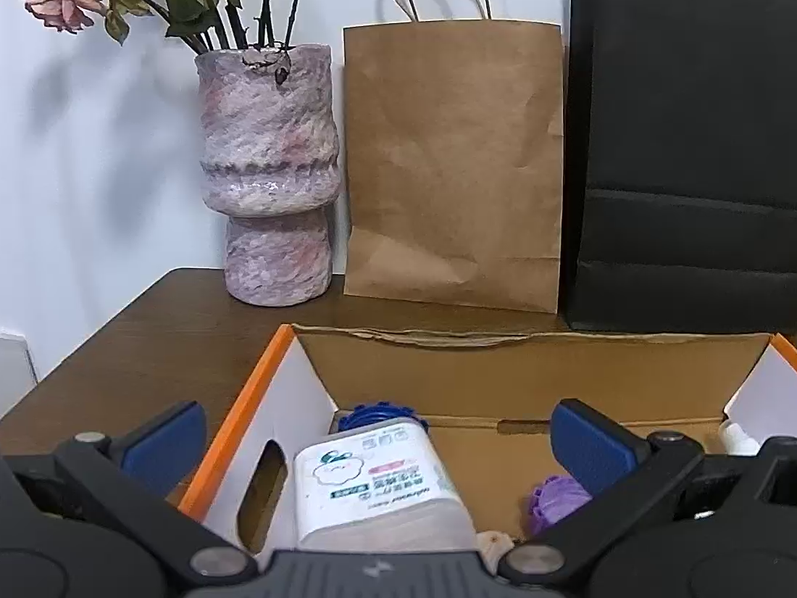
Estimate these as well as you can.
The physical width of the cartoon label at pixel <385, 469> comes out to 5.8 cm.
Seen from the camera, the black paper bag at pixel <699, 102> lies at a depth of 38.7 cm.
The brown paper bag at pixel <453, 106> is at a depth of 47.5 cm.
